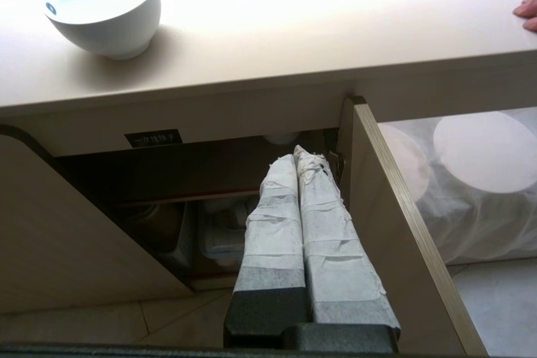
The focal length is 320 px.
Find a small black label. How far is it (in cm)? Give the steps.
Location: (154, 138)
Edges: (128, 141), (180, 136)
Apparent span = √((180 − 128)² + (141 − 136)²) = 52 px
Actual span ≈ 6.4 cm
Depth = focal length × actual span ÷ apparent span = 320 × 6.4 ÷ 52 = 39.4 cm
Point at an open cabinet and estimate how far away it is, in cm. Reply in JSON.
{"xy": [159, 184], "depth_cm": 73.8}
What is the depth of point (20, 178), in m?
0.408
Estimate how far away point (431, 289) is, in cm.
26.0
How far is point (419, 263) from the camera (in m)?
0.271
